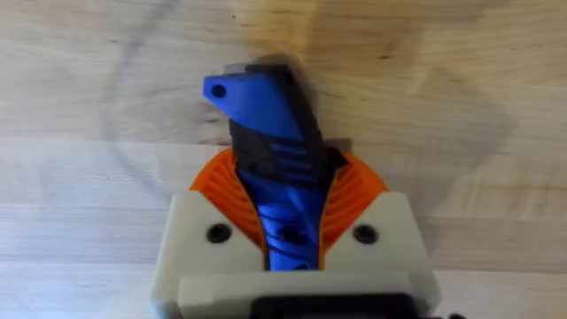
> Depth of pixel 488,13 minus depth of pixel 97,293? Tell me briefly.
Around -6.0cm, I think.
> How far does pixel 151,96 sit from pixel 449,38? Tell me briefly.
roughly 18.4cm
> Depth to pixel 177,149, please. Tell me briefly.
It's roughly 21.2cm from the lens.
